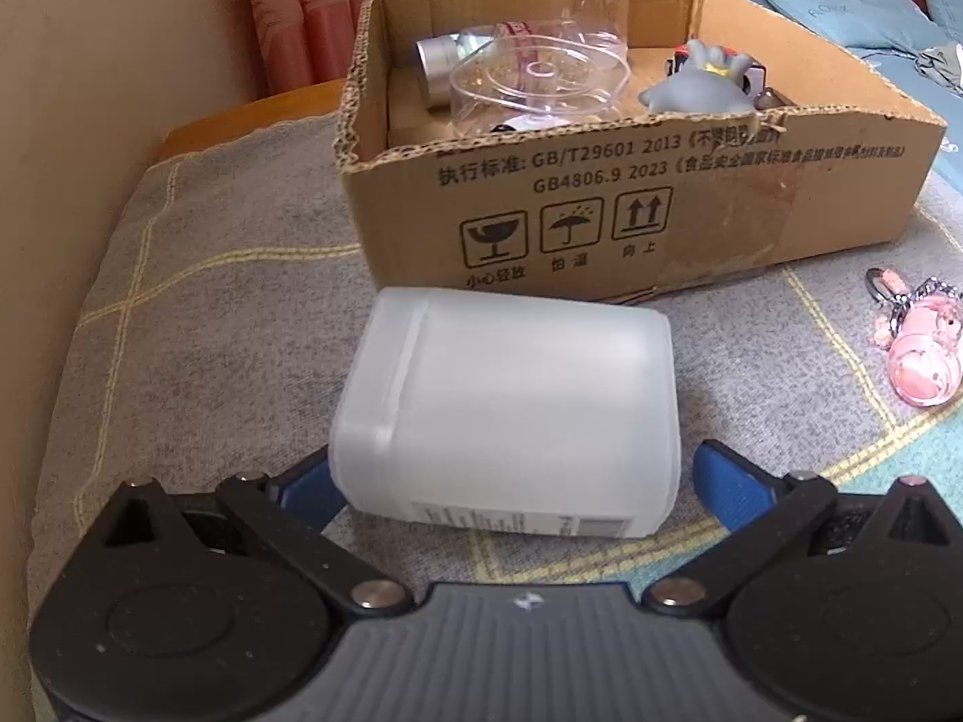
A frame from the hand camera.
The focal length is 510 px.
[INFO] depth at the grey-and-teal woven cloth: 179 mm
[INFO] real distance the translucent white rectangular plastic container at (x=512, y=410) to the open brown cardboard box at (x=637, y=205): 78 mm
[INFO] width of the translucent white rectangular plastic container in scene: 82 mm
